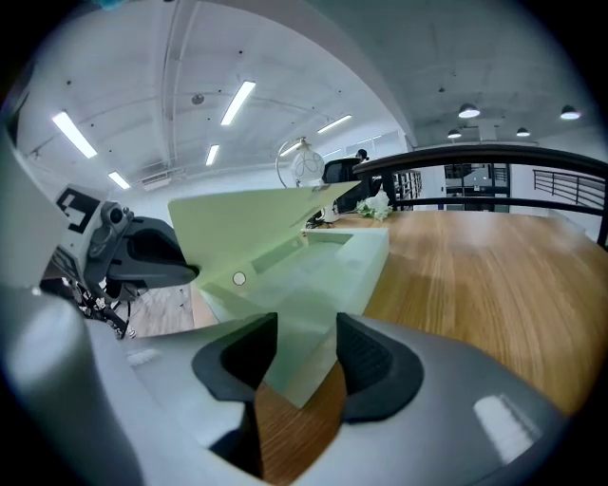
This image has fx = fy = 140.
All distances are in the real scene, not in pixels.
The vector from the spot at <345, 141> to the spot at <377, 161> has a length of 508 centimetres.
The vector from the spot at <382, 289> to the spot at <244, 120> has a length of 500 centimetres.
The vector from the spot at <420, 133> to the spot at <357, 127> has a length of 232 centimetres.
Seen from the camera, the spot at <377, 161> lies at a depth of 64 centimetres.
The distance from the camera to the spot at <345, 141> comes out to 442 centimetres.
The z-distance from the camera to the spot at <357, 127> is 391 centimetres.
The distance between the lens and the spot at <262, 163> is 546 centimetres.
